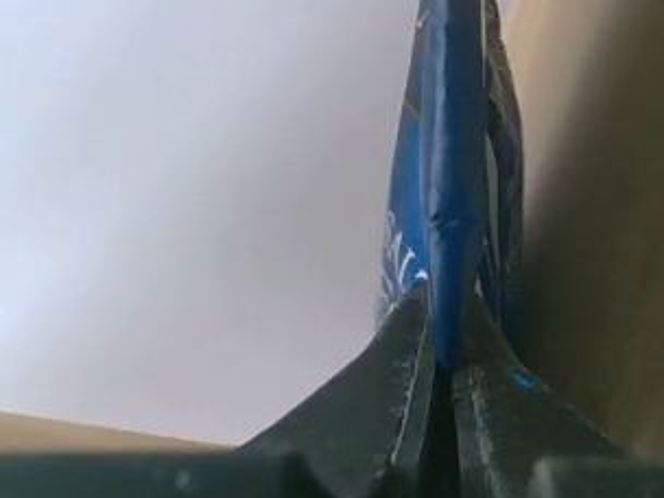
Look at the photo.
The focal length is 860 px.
What distance separates the point at 656,88 from the camera?
Answer: Approx. 172 millimeters.
Does the point at 55,479 sit beyond the 20 millimeters mark from the camera? Write 1 for yes and 0 for no.
Answer: 1
What's the depth to the point at 440,328?
Answer: Approx. 112 millimeters.
